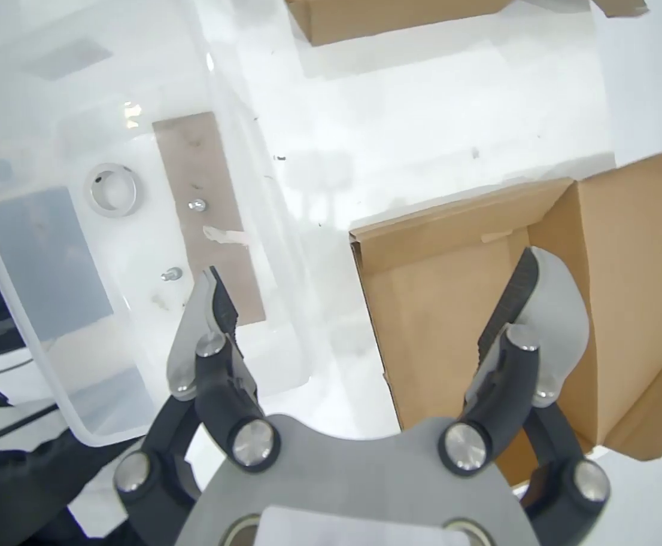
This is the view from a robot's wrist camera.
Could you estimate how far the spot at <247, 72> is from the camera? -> 262 mm
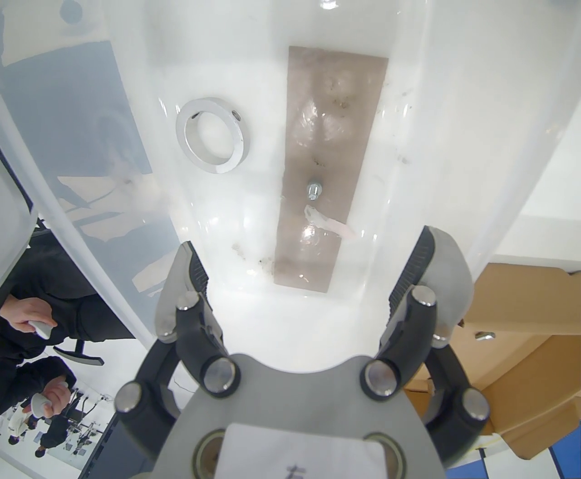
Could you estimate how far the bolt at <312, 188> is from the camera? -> 176 mm
